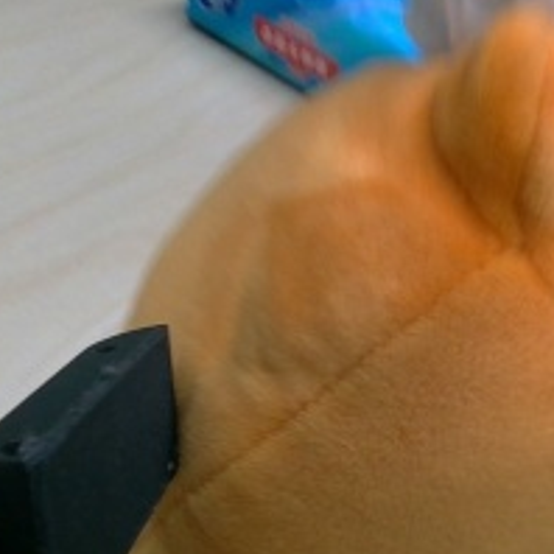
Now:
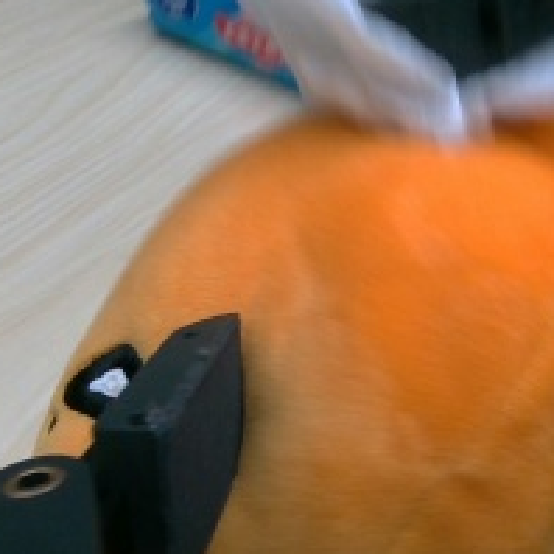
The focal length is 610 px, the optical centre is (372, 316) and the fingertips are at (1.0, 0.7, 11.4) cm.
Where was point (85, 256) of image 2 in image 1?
[107, 226]
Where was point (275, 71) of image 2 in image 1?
[303, 81]
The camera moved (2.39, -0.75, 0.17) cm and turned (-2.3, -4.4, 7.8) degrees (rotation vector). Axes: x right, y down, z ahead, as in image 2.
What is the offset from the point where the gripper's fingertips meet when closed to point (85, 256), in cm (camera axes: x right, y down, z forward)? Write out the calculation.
In image 1: (107, 226)
Lens distortion: small
Without the rotation = (107, 226) rotated by (2.3, 4.4, -7.8) degrees = (149, 237)
Parallax in x = 149 - 85 = 64 px
Pixels from centre = 149 - 372 = -223 px
Depth = (focal length * move right - pixels from centre * move ahead) / parallax = (610 * 2.39 - (-223) * 0.17) / 64 = (1457.9 - (-37.91)) / 64 = 1495.81 / 64 = 23.4 cm
Right of the camera = (x - centre x) * depth / focal length = (85 - 372) * 23.4 / 610 = -11.0 cm
Down from the camera = (y - centre y) * depth / focal length = (256 - 316) * 23.4 / 610 = -2.3 cm
From the fingertips = (right, down, depth) - fingertips = (-11.0, -2.3, 23.4) - (1.0, 0.7, 11.4) = (-12.0, -3.0, 12.0) cm
Between the fingers? no
